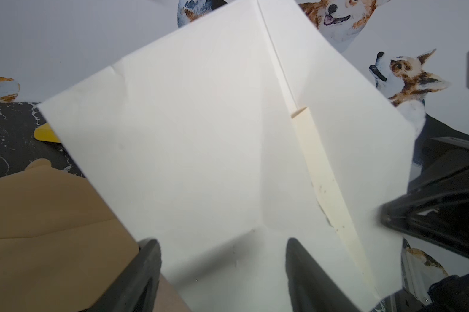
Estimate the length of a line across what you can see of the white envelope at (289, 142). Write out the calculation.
Physical size: about 14.8 cm
Opposite edges: (160, 243), (368, 82)
Size in pixels = sqrt((368 - 160)^2 + (243 - 82)^2) = 263 px
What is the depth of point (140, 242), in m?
0.09
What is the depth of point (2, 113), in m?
0.34
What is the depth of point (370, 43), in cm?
56.3
